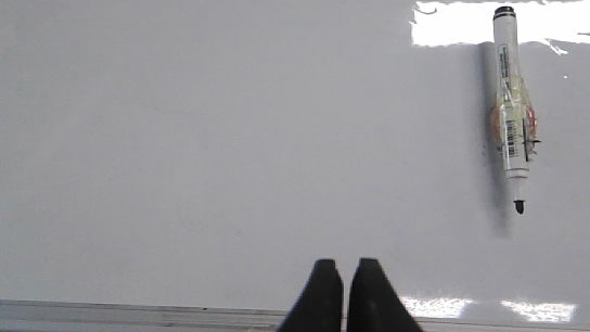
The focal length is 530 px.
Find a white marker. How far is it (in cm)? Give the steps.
Position in the image: (514, 123)
Endpoints: (493, 17), (525, 179)
Size in the image = √((525 − 493)² + (179 − 17)²) = 165 px
Actual size ≈ 11.3 cm
Depth = focal length × actual size ÷ size in the image = 530 × 11.3 ÷ 165 = 36.3 cm
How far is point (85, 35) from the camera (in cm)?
37.9
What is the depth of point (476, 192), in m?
0.344
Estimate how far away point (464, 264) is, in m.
0.329
